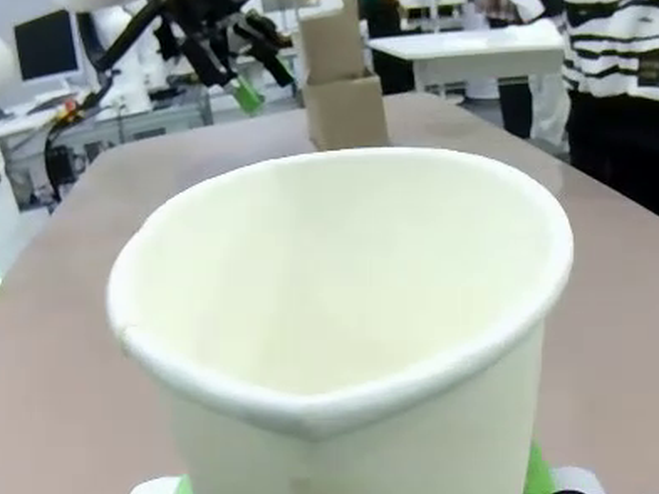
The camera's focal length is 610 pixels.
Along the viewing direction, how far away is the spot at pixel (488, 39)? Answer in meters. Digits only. 1.920
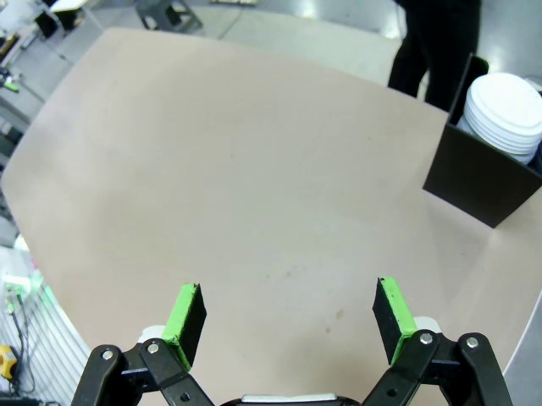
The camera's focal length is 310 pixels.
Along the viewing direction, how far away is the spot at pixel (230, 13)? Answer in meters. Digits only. 2.040
